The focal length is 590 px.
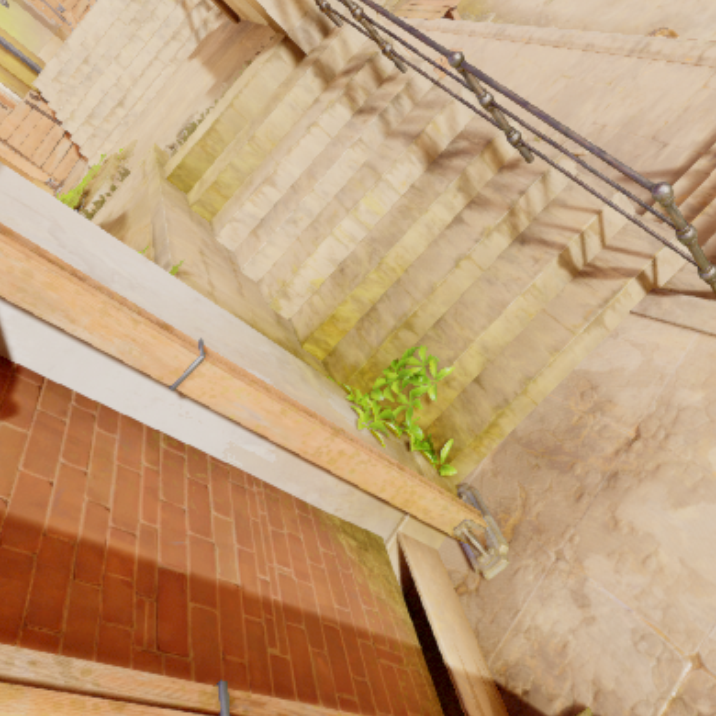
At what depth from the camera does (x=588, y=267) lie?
12.9 ft

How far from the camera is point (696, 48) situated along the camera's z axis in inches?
265

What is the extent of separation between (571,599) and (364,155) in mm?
3774

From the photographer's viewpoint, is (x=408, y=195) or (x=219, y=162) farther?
(x=219, y=162)

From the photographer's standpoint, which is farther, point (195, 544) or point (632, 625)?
point (632, 625)

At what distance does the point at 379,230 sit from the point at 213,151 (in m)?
2.29

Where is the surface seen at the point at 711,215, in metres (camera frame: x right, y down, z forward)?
(2.98, -1.20, 4.72)

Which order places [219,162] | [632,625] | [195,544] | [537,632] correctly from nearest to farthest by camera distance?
1. [195,544]
2. [632,625]
3. [537,632]
4. [219,162]

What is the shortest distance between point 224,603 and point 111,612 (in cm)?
49

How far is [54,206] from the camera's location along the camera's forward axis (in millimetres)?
2784

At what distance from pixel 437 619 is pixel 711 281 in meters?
2.49

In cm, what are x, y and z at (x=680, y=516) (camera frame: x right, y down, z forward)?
(168, 82, 297)

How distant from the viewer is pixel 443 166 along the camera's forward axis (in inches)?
182

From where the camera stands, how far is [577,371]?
12.6 feet

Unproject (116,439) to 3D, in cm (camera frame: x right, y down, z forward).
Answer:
(-102, 34, 258)

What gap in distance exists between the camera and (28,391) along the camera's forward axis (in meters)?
2.41

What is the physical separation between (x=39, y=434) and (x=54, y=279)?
1.93 ft

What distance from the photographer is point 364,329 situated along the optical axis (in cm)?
464

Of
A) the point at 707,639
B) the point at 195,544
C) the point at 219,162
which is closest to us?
the point at 195,544

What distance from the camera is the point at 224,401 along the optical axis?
2654mm

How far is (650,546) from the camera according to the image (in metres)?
3.01

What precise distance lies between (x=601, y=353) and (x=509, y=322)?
64 centimetres

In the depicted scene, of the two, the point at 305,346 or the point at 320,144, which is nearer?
the point at 305,346
